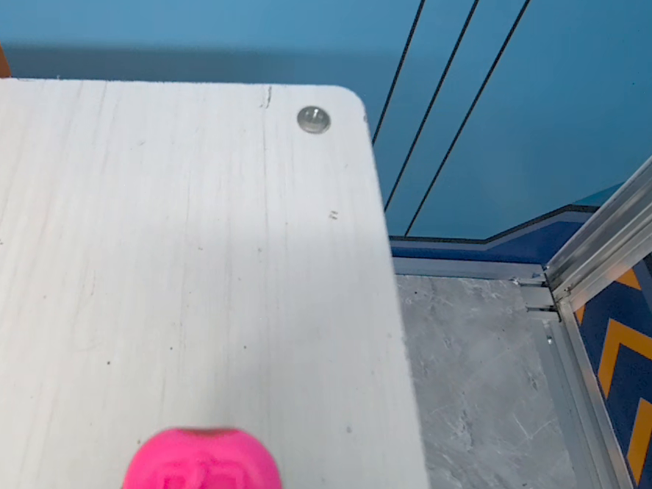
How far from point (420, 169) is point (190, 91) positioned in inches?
14.29

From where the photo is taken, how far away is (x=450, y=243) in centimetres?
62.1

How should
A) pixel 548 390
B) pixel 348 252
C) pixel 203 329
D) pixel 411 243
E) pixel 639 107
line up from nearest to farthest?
pixel 203 329 < pixel 348 252 < pixel 639 107 < pixel 548 390 < pixel 411 243

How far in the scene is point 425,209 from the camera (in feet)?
1.881

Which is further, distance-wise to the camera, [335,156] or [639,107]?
[639,107]

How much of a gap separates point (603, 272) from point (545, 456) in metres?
0.201

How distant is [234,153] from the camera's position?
0.578 ft

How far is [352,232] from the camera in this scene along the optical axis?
16.6 cm

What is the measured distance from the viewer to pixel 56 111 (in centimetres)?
17.3

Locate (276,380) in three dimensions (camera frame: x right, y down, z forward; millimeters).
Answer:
(-14, 35, 134)

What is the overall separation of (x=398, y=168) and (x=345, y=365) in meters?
0.397

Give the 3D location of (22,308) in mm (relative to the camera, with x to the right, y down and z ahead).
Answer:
(-89, 17, 129)

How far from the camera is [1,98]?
0.172 metres

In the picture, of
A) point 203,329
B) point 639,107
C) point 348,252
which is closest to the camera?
point 203,329

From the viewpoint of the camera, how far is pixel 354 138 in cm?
19.0

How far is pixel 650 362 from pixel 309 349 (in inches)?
21.03

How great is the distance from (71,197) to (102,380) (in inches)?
2.50

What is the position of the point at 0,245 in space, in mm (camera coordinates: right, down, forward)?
(-103, 0, 138)

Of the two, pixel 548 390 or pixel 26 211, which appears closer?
pixel 26 211

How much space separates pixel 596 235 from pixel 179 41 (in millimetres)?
466

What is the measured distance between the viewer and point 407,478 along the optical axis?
0.417 ft

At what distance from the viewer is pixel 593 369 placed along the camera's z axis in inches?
25.01

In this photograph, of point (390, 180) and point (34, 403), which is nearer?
point (34, 403)
